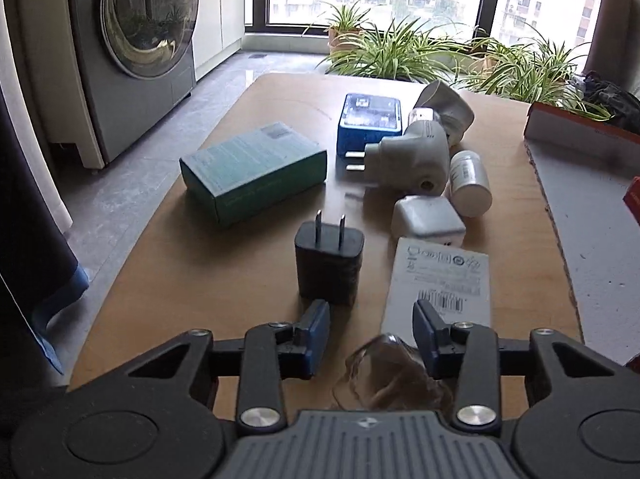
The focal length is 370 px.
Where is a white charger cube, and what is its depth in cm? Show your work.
Location: (427, 218)
Edges: (393, 214), (463, 223)
Span in pixels = sqrt((463 - 393)^2 + (223 - 214)^2) = 71 px
Actual span: about 4.5 cm
Depth = focal length * actual span / span in pixels = 370 * 4.5 / 71 = 23.5 cm
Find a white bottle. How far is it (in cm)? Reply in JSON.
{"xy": [471, 196], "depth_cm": 26.8}
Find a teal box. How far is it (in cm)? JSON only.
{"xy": [237, 179], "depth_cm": 23.7}
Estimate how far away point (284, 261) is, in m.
0.226
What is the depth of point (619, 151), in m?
0.385
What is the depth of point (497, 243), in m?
0.271
